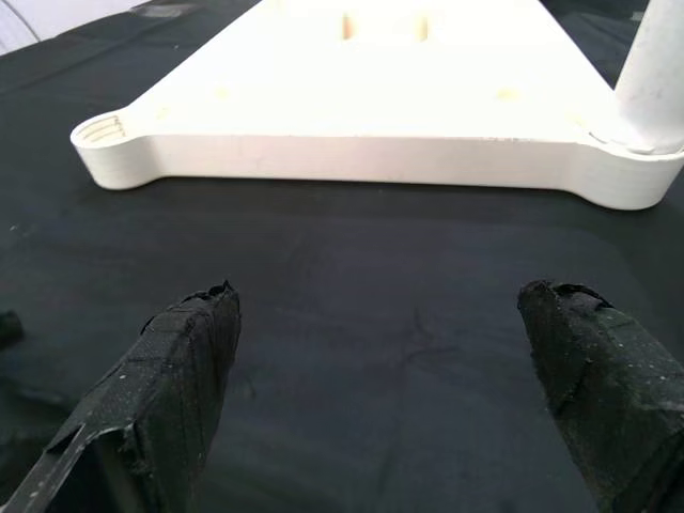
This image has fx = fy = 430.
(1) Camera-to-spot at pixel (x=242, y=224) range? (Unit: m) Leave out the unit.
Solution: 0.259
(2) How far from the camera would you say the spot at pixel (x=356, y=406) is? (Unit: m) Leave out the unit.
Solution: 0.168
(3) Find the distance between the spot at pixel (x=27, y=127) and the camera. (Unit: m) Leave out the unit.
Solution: 0.386
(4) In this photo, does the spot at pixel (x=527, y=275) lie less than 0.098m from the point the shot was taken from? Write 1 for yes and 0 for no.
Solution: 0
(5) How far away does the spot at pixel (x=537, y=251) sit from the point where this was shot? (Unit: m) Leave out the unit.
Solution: 0.226
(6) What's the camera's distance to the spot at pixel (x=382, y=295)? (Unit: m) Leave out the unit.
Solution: 0.210
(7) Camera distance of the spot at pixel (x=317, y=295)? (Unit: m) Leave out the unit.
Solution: 0.213
